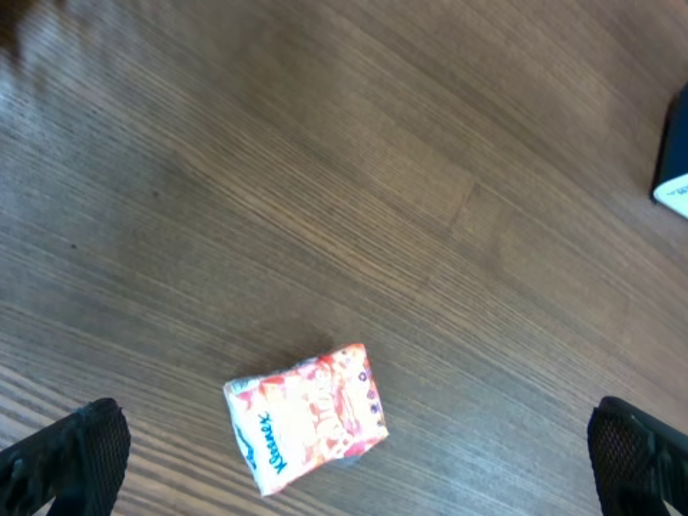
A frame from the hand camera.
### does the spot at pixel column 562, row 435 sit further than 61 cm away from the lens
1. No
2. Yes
1

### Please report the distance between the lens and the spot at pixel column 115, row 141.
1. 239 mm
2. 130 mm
1

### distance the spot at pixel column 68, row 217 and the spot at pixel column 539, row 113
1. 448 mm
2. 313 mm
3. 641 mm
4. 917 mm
2

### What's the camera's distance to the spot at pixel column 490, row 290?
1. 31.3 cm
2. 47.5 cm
1

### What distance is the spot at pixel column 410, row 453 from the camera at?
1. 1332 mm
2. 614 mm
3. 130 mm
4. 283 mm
4

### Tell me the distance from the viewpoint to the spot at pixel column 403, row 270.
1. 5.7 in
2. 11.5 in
2

